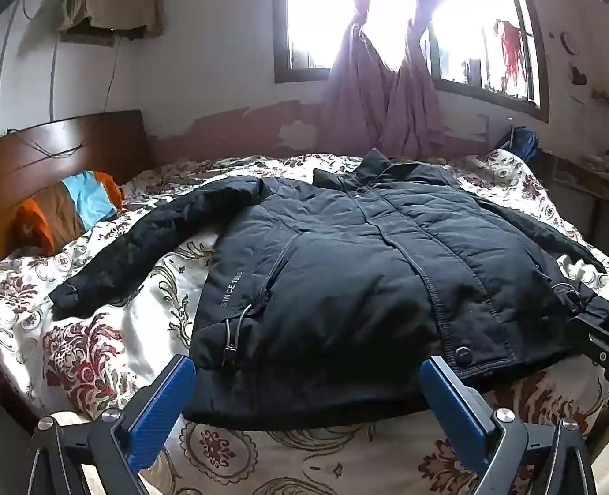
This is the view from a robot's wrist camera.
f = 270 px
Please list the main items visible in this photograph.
Jacket, bed, floral bedspread, headboard, curtains, windows, gripper jaws
Which is nearest the camera out of the drawcord toggle located at [231, 350] and the spot at [249, 191]? Answer in JSON.
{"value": "drawcord toggle located at [231, 350]"}
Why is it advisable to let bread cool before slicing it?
Cooling allows the crumb to set, so that the loaf slices cleanly rather than becoming gummy or torn.
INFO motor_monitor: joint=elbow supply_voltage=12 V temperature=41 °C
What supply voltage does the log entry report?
12 V
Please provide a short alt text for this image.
A dark padded jacket lies spread out on a bed with a floral cover, with blue-padded gripper jaws in the foreground.
Checking: how far is the spot at [230, 89] from my camera right now? In centimeters, please. Answer in JSON.
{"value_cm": 132.6}
Which one's further back, the floral bedspread located at [268, 459] or the black padded jacket located at [356, 260]? Answer in JSON.
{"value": "black padded jacket"}
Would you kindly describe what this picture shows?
The picture shows a bedroom in which a dark padded jacket is laid out on a patterned bed beneath bright windows with pinkish-purple curtains, while robotic gripper jaws extend into view from below.
